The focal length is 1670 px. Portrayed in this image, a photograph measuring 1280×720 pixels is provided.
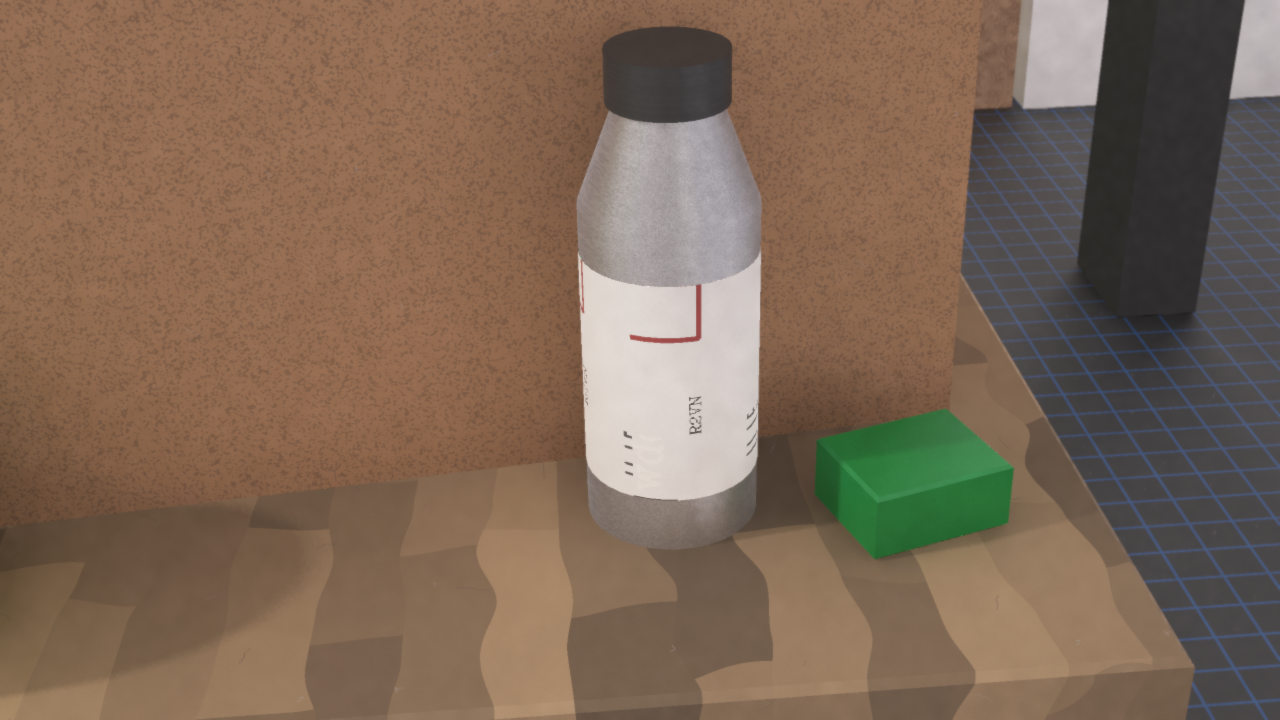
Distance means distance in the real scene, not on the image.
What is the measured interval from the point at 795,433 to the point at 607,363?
0.287ft

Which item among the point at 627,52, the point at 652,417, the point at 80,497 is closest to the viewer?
the point at 627,52

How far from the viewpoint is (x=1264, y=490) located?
213.3 centimetres

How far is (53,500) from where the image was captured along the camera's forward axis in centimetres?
43.9

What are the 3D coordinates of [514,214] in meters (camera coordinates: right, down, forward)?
(-0.032, -0.037, 0.426)

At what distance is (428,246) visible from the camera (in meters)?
0.426

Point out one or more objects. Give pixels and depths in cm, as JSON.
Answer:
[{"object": "block", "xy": [912, 482], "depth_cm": 41.6}]

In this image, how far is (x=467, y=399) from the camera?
0.449 metres

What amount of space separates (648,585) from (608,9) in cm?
14.1

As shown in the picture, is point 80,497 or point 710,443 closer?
point 710,443

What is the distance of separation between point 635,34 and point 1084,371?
83.50 inches

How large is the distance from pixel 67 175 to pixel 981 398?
10.21 inches

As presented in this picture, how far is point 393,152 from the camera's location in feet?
1.351

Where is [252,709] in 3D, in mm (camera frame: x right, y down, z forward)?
(-87, 78, 375)

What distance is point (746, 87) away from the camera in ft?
1.384

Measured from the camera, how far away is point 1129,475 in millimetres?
2170

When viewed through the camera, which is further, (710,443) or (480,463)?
(480,463)

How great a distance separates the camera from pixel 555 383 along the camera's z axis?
452 millimetres
